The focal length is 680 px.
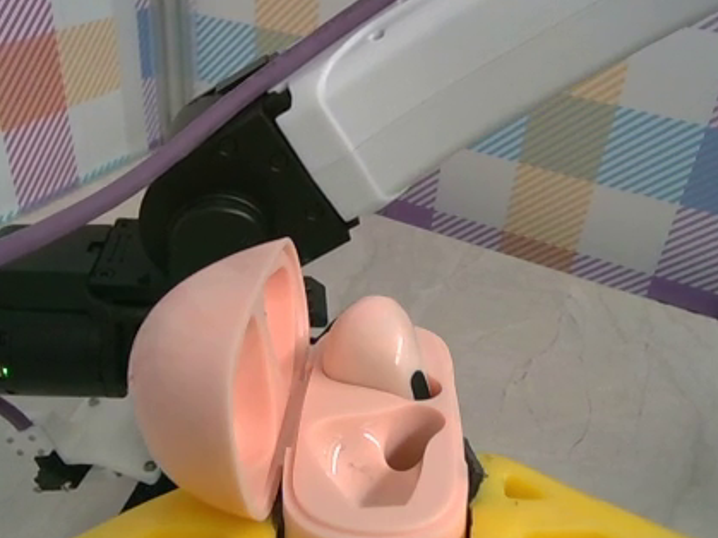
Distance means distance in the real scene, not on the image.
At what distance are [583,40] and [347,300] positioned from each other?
0.440 metres

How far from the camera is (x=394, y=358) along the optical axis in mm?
91

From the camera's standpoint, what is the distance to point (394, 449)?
0.085 metres

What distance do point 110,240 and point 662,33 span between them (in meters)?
0.221

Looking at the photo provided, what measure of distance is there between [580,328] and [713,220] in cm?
20.2

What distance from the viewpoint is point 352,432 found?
0.083m

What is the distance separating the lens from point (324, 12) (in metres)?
0.778

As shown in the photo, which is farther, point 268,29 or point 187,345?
point 268,29

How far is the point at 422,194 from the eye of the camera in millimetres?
830

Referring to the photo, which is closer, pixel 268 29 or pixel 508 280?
pixel 508 280

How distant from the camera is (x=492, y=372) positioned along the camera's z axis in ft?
1.863

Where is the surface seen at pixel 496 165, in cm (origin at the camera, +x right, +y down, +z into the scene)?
(15.8, -12.0, 77.0)

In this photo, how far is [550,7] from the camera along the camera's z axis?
209 millimetres

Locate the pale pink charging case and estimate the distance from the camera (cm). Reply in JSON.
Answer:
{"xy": [367, 525], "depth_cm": 6.7}

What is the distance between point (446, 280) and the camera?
677 millimetres

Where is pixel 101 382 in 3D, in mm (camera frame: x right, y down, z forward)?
(-103, 45, 272)

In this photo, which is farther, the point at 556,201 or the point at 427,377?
the point at 556,201
